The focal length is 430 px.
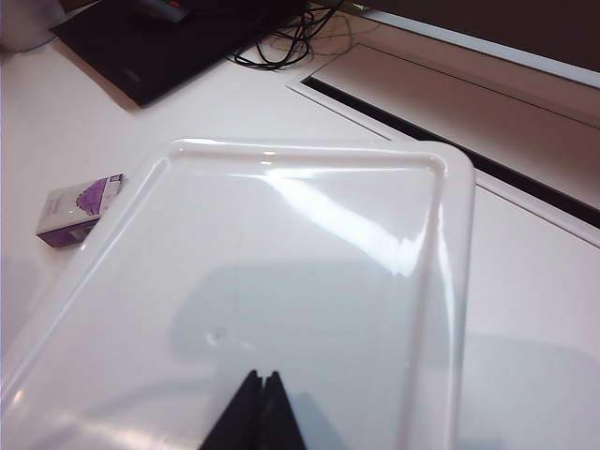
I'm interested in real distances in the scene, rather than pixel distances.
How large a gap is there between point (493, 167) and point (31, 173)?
19.15 inches

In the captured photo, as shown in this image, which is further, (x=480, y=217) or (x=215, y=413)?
(x=480, y=217)

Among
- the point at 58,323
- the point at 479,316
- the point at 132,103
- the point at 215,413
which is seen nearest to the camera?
the point at 215,413

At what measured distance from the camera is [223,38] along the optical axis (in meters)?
0.555

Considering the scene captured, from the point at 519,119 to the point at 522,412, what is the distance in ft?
0.818

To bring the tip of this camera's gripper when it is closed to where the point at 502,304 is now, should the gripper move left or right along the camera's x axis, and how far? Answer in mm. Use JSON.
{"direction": "right", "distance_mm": 135}

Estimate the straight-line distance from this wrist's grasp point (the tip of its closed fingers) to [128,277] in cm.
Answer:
7.3

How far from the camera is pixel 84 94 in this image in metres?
0.585

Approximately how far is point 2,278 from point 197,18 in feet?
1.385

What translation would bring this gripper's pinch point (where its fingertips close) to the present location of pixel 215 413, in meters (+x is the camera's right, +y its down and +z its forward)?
(-0.015, 0.013, 0.017)

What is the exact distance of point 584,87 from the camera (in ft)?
1.240

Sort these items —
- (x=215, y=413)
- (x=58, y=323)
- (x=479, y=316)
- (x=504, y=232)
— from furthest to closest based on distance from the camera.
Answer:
(x=504, y=232) → (x=479, y=316) → (x=58, y=323) → (x=215, y=413)

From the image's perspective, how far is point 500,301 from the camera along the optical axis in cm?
27.6

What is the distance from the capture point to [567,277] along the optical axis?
27.6cm

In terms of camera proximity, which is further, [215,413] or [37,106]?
[37,106]

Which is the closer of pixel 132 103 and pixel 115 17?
pixel 132 103

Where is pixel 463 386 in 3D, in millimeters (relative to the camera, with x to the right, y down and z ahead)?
(92, 95, 249)

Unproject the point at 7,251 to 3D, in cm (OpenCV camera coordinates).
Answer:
(-28.7, 2.7, 41.2)

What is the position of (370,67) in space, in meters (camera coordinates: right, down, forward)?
(0.073, -0.173, 0.476)

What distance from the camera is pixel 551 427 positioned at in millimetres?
226

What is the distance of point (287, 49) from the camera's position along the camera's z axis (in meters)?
0.540

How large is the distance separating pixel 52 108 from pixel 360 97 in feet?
1.382

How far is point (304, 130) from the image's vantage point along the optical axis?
0.432 m

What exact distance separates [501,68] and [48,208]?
1.484 feet

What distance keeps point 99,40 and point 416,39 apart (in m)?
0.456

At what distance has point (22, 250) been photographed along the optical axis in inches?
16.01

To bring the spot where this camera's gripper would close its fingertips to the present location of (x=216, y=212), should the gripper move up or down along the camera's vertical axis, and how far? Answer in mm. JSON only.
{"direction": "up", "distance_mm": 41}
